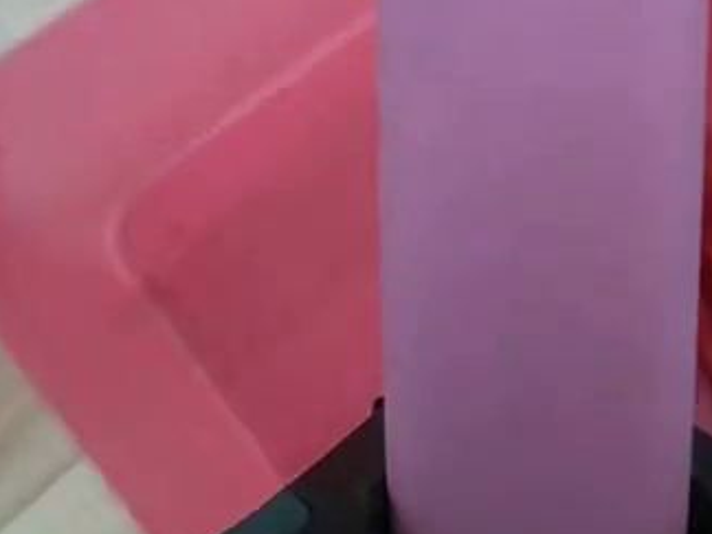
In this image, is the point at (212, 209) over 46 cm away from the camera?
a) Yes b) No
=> b
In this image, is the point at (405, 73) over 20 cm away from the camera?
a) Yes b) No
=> b
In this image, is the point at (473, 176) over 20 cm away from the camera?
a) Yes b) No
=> b
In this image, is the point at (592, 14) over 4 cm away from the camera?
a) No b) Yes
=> b
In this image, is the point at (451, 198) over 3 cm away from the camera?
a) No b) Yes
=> b
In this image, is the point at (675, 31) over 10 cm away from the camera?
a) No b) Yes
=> a
